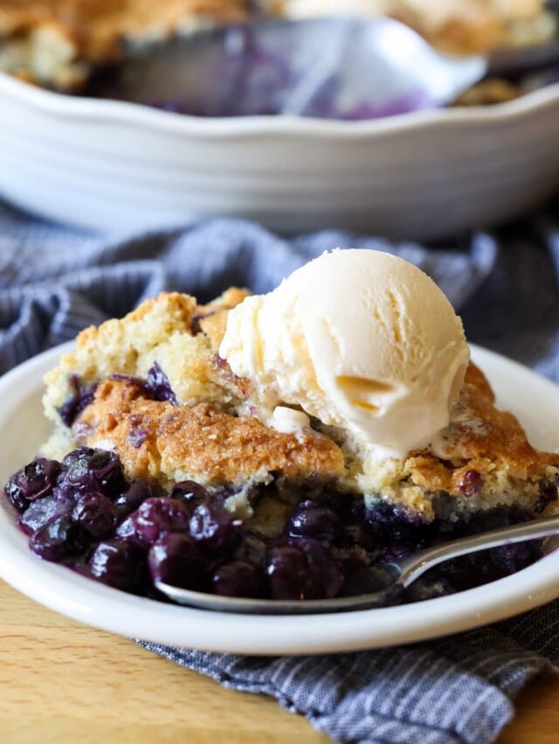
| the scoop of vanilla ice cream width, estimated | 55 millimetres. |
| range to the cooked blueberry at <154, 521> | 325 millimetres. |
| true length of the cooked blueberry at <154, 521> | 16 millimetres. |
